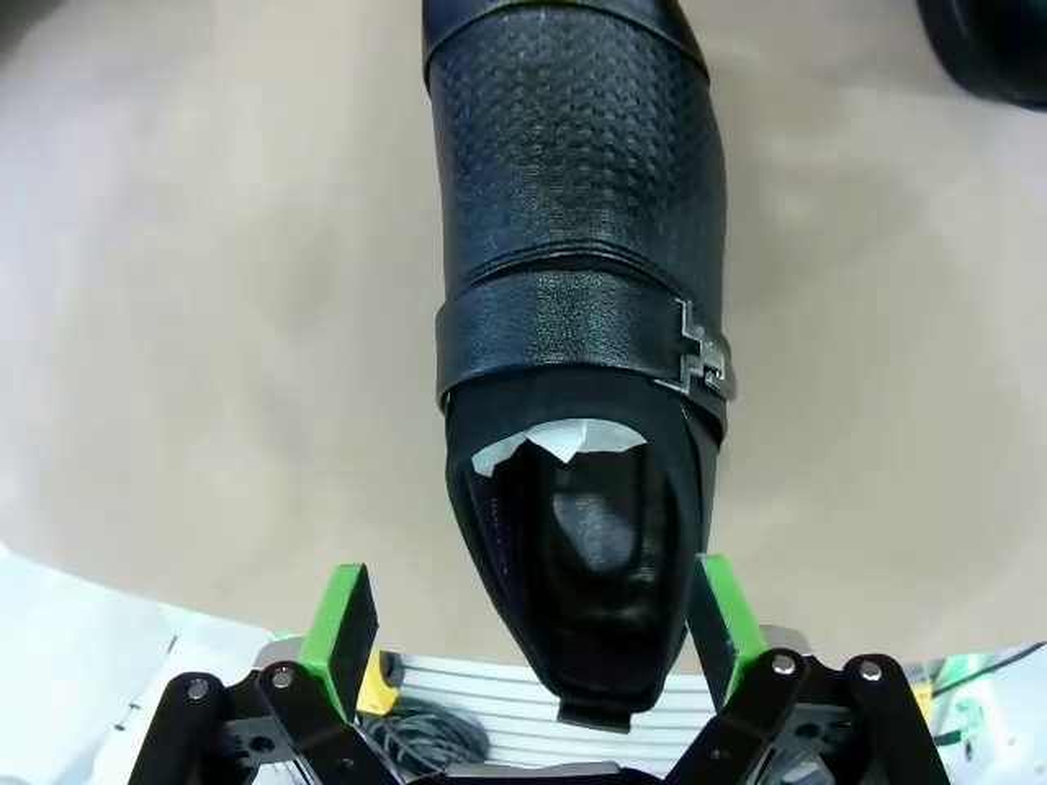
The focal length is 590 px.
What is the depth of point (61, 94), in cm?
21.2
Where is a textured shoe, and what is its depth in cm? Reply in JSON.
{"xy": [586, 383], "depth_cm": 12.4}
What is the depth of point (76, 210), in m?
0.239
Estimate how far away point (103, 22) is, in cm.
19.2
